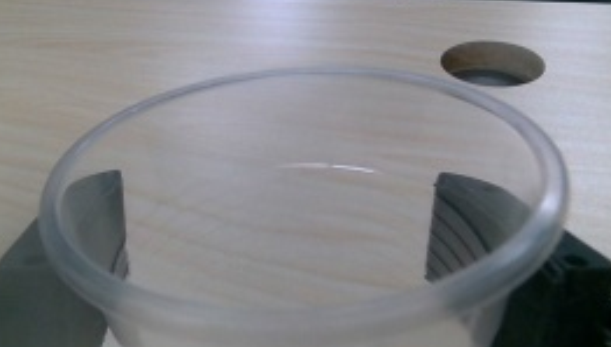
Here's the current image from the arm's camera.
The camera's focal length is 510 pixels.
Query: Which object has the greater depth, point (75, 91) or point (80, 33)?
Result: It's point (80, 33).
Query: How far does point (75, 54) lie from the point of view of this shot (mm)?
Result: 319 mm or so.
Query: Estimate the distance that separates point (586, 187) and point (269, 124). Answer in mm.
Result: Around 137 mm.
